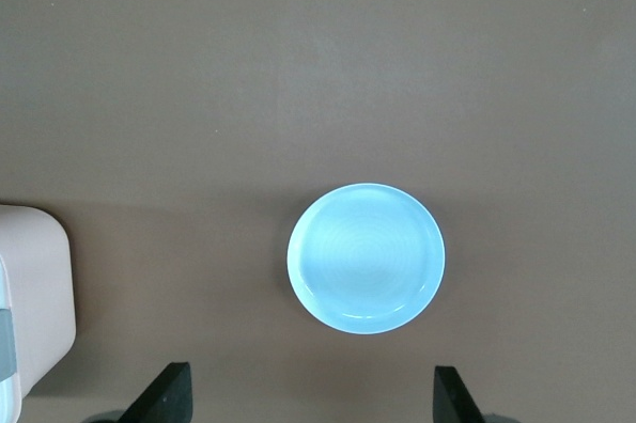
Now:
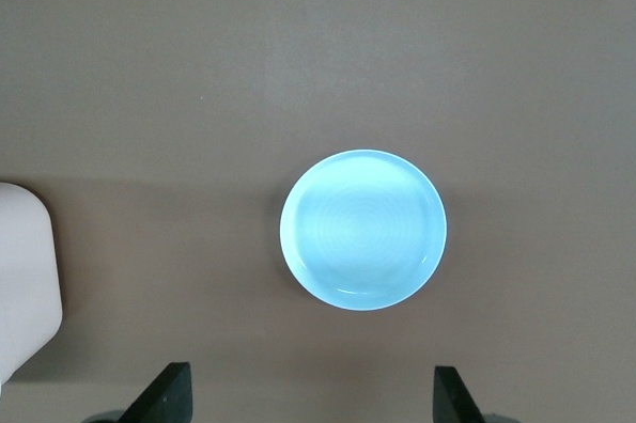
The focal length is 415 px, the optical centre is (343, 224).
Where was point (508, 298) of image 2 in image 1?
[502, 324]
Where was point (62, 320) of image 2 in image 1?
[76, 337]
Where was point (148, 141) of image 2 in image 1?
[164, 170]
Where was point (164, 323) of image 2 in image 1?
[173, 341]
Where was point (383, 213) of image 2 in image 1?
[385, 242]
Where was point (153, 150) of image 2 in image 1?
[169, 178]
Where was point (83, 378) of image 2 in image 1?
[94, 393]
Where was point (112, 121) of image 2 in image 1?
[131, 150]
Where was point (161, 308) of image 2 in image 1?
[171, 327]
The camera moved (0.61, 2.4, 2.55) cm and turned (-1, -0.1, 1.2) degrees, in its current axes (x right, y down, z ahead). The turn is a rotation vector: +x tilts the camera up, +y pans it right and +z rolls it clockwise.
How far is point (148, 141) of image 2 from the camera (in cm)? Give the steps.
Match in image 1: (164, 170)
Lens distortion: small
With the camera's turn undone = (164, 170) rotated by (1, 0.1, -1.2) degrees = (163, 166)
Disparity in y = 166 - 141 = 25 px
Pixels from centre = 166 - 224 = -58 px
Depth = (focal length * move down - pixels from centre * move ahead) / disparity = (415 * 2.4 - (-58) * 2.55) / 25 = (996 - (-147.9)) / 25 = 1143.9 / 25 = 45.8 cm
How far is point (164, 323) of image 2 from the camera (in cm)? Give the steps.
Match in image 1: (173, 341)
Lens distortion: small
With the camera's turn undone = (173, 341) rotated by (1, 0.1, -1.2) degrees = (177, 337)
Disparity in y = 337 - 323 = 14 px
Pixels from centre = 337 - 224 = 113 px
Depth = (focal length * move down - pixels from centre * move ahead) / disparity = (415 * 2.4 - 113 * 2.55) / 14 = (996 - 288.15) / 14 = 707.85 / 14 = 50.6 cm
